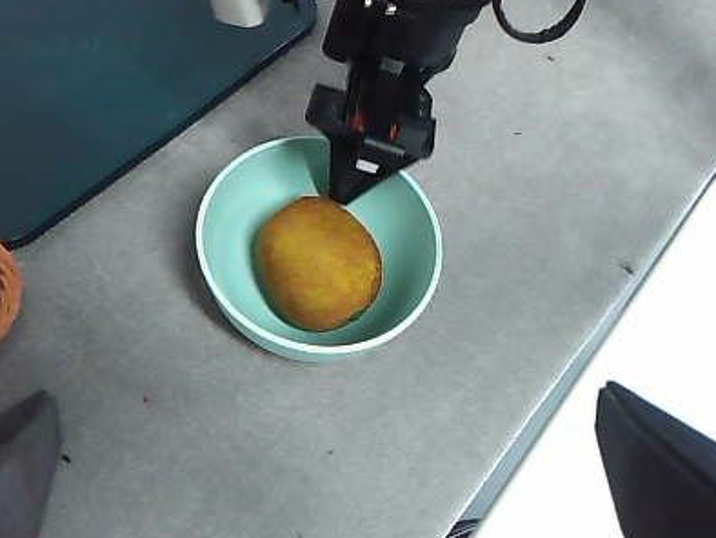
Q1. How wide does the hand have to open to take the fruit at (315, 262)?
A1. 6.1 cm.

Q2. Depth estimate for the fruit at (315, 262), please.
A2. 40.7 cm.

